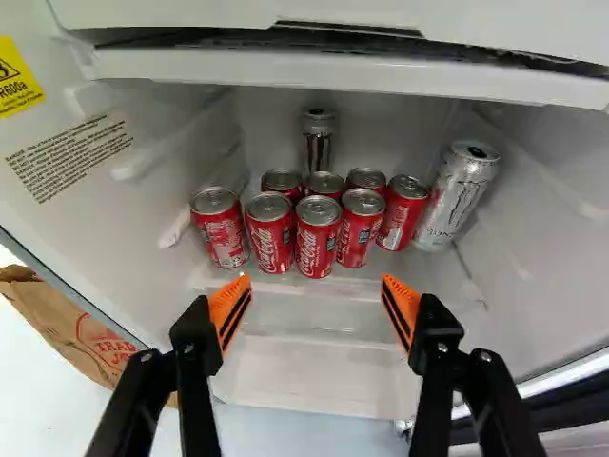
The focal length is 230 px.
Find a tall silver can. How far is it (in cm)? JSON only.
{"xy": [468, 170], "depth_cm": 26.3}
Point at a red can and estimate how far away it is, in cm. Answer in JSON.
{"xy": [406, 195], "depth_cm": 29.5}
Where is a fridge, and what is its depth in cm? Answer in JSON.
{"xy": [183, 99], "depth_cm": 25.6}
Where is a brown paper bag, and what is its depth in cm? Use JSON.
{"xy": [100, 354], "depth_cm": 48.6}
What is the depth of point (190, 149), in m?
0.28
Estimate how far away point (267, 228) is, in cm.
25.6
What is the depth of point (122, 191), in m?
0.19
